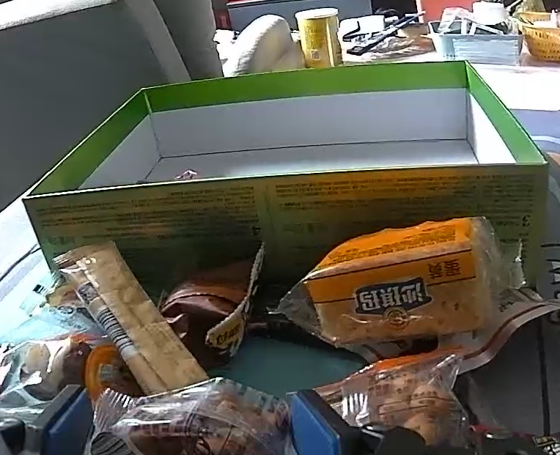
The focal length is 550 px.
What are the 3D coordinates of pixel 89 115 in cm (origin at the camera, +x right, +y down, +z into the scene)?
(-28.9, -17.8, 79.6)

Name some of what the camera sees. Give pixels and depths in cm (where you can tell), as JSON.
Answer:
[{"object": "green box", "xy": [289, 214], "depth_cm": 26.6}, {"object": "clear-wrapped snack", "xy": [193, 448]}]

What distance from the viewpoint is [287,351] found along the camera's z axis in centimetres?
25.3

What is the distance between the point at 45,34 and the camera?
2.157ft

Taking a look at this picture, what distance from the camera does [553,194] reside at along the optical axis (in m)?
0.35

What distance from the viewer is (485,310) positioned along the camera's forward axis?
202 mm

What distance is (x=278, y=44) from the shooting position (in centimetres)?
117.9

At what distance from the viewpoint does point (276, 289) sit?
0.28m

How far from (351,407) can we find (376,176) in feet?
0.38

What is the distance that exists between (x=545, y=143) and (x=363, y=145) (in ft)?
0.53

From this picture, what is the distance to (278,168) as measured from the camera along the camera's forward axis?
43.6 centimetres

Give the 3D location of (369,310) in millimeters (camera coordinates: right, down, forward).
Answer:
(36, 33, 216)

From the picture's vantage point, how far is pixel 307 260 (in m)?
0.28

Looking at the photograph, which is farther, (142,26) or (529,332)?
(142,26)

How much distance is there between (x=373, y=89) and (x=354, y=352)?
0.26 meters

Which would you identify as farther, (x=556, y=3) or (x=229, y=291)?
(x=556, y=3)

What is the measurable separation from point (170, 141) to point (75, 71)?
1.106 feet

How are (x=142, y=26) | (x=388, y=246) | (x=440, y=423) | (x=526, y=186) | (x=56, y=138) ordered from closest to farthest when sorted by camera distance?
(x=440, y=423)
(x=388, y=246)
(x=526, y=186)
(x=142, y=26)
(x=56, y=138)
